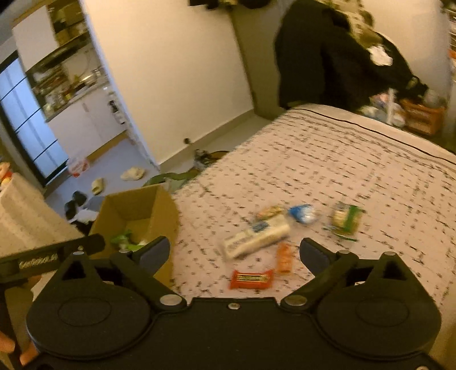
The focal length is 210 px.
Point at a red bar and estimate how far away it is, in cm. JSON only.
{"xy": [251, 279], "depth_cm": 29.1}
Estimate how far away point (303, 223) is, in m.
0.35
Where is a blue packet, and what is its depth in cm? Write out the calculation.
Location: (303, 213)
Edge pixels: (300, 204), (303, 224)
Size in pixels = √((303 − 300)² + (224 − 204)²) = 20 px
True size ≈ 3.3 cm
Depth = focal length × true size ÷ size in pixels = 210 × 3.3 ÷ 20 = 34.6 cm
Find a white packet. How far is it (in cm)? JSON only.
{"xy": [256, 240], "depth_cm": 32.4}
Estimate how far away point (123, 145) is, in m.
2.06
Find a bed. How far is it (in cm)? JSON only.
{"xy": [342, 159], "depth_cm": 42.1}
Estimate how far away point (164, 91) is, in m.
1.19
